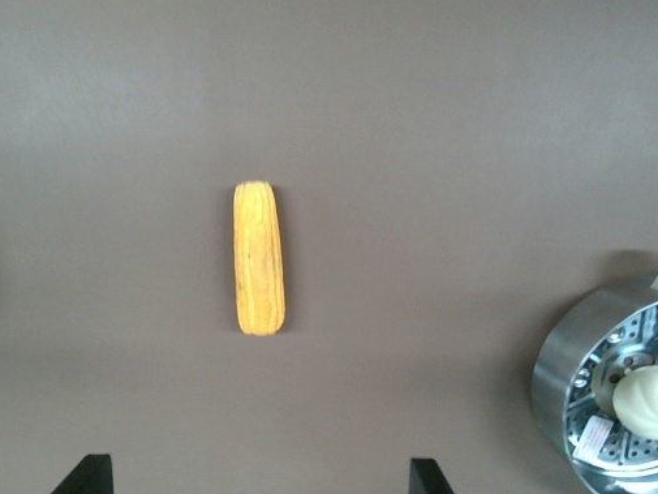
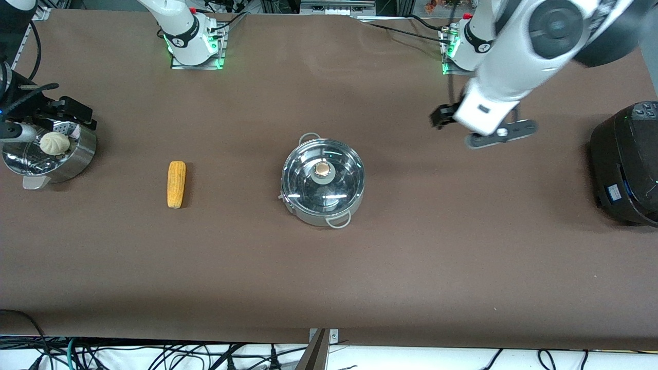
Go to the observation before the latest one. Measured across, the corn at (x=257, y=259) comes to 5.0 centimeters.
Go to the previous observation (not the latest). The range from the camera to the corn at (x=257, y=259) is 49.5 centimeters.
